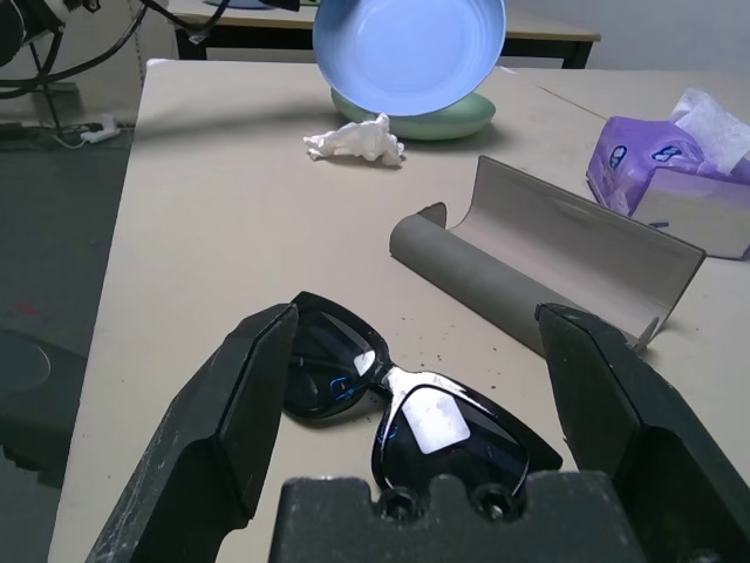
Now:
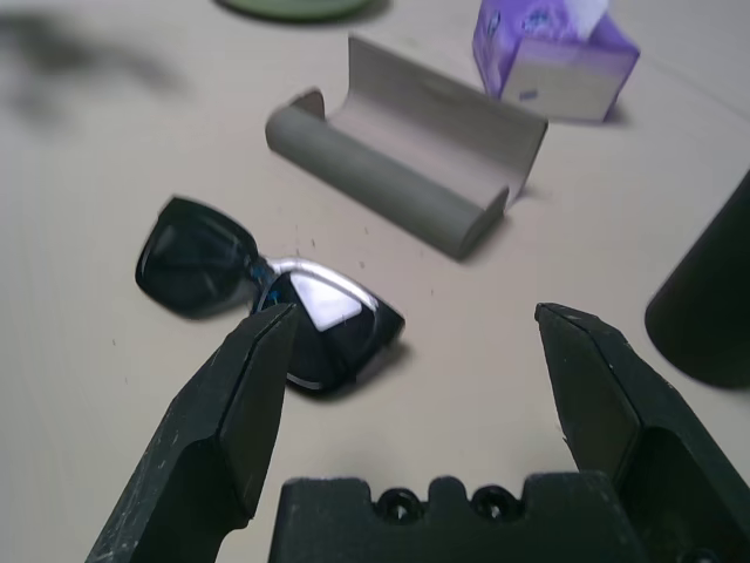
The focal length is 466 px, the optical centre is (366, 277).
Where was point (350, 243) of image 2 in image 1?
[480, 361]
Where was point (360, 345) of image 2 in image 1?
[509, 486]
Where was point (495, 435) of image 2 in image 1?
out of view
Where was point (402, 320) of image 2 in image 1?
[559, 461]
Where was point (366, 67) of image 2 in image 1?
[493, 185]
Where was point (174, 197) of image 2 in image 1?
[301, 291]
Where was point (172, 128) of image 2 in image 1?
[298, 227]
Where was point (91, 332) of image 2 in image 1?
hidden
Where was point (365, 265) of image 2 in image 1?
[498, 388]
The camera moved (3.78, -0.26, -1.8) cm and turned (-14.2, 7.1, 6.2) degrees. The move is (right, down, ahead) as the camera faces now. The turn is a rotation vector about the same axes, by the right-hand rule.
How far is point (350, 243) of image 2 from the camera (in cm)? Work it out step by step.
In image 1: (480, 361)
Lens distortion: small
Without the rotation = (480, 361) rotated by (14.2, -7.1, -6.2) degrees = (421, 235)
Shift in x = 421 − 350 = 71 px
Pixels from centre = 421 − 366 = 55 px
Depth = (focal length × move right − pixels from centre × move ahead) ÷ shift = (466 × 3.78 − 55 × (-1.8)) ÷ 71 = (1761.48 − (-99)) ÷ 71 = 1860.48 ÷ 71 = 26.2 cm
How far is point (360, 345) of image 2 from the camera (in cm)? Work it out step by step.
In image 1: (509, 486)
Lens distortion: small
Without the rotation = (509, 486) rotated by (14.2, -7.1, -6.2) degrees = (454, 343)
Shift in x = 454 − 360 = 94 px
Pixels from centre = 454 − 366 = 88 px
Depth = (focal length × move right − pixels from centre × move ahead) ÷ shift = (466 × 3.78 − 88 × (-1.8)) ÷ 94 = (1761.48 − (-158.4)) ÷ 94 = 1919.88 ÷ 94 = 20.4 cm
